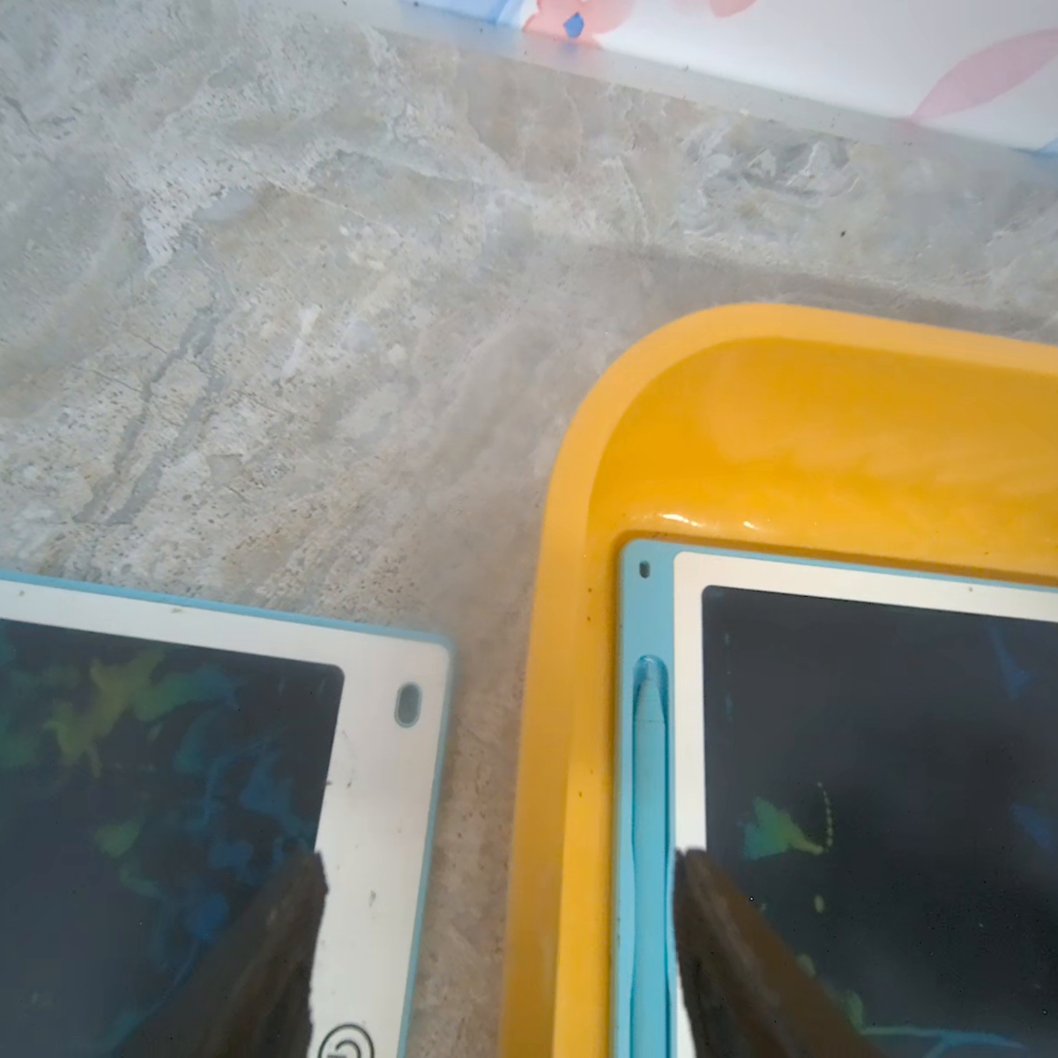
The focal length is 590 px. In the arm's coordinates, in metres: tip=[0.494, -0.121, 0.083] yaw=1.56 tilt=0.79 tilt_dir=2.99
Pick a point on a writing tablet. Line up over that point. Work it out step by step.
Writing tablet: at (1021, 795)
Where the gripper would land: (469, 819)
Gap right in the picture ≈ 0.161 m
Gap up in the picture ≈ 0.003 m
Picture right, in the arm's axes = (cos(yaw), sin(yaw)) = (cos(1.56), sin(1.56)) = (0.011, 1.000)
Picture up, in the arm's axes = (-sin(yaw), cos(yaw)) = (-1.000, 0.011)
Move = gap right × picture right + gap up × picture up = 0.161 × (0.011, 1.000) + 0.003 × (-1.000, 0.011) = (-0.001, 0.161) m
New position = tip + move = (0.494, -0.121) + (-0.001, 0.161) = (0.493, 0.040) m
Length of the move = √((-0.001)² + 0.161²) = 0.161 m
Lined up to begin with (within 0.02 m)? 0.161 ≥ 0.02, so no
